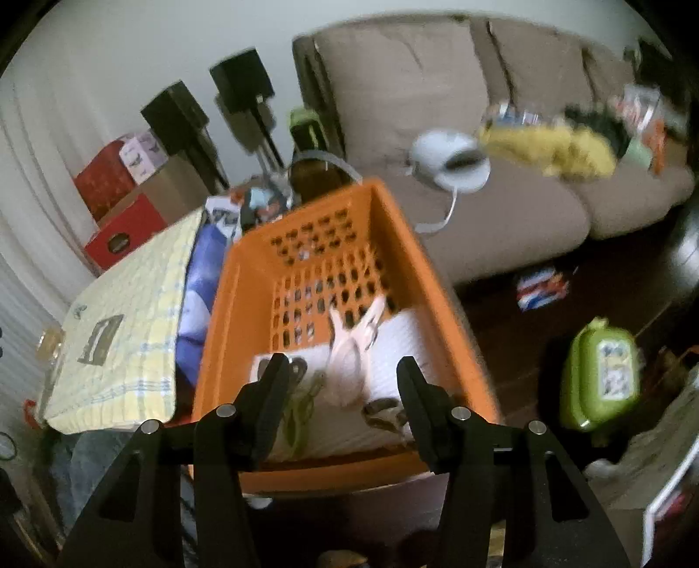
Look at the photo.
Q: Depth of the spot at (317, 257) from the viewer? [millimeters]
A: 402 mm
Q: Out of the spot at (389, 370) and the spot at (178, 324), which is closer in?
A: the spot at (389, 370)
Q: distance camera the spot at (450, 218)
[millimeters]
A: 493 mm
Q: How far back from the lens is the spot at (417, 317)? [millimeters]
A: 239 mm
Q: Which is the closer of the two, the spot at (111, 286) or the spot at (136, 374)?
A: the spot at (136, 374)
